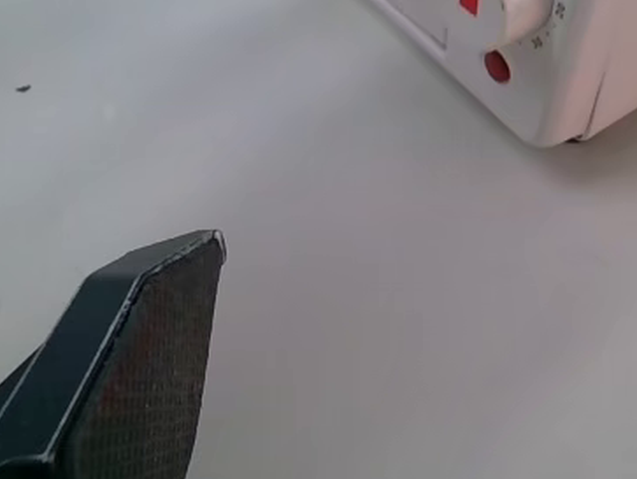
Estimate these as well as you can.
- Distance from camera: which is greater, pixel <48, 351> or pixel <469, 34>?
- pixel <469, 34>
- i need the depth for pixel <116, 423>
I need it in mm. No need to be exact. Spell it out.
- sixty-eight millimetres
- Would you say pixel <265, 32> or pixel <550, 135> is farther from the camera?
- pixel <265, 32>
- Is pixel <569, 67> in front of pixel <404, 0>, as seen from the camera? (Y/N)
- Y
